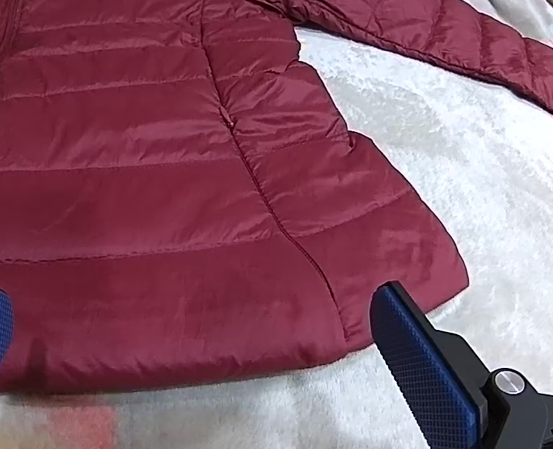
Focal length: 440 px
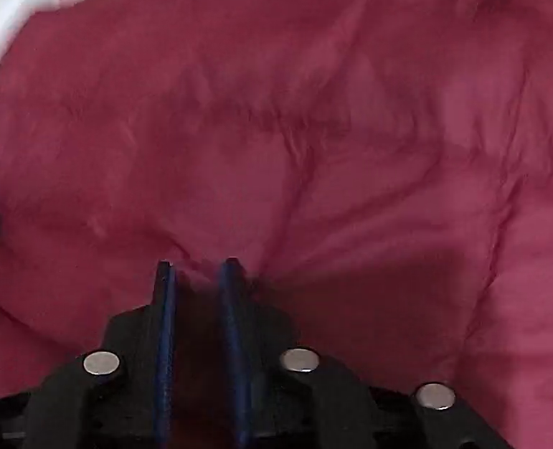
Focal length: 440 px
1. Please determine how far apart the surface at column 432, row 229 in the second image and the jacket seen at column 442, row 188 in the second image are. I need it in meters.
0.018 m
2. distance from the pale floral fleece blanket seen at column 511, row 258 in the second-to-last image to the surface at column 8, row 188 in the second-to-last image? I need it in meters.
0.290 m
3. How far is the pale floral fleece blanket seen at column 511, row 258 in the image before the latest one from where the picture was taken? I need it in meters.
0.249 m
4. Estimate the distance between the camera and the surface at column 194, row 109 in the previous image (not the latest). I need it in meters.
0.262 m
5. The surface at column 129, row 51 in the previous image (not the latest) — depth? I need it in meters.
0.292 m
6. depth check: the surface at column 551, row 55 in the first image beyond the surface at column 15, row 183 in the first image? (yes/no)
yes
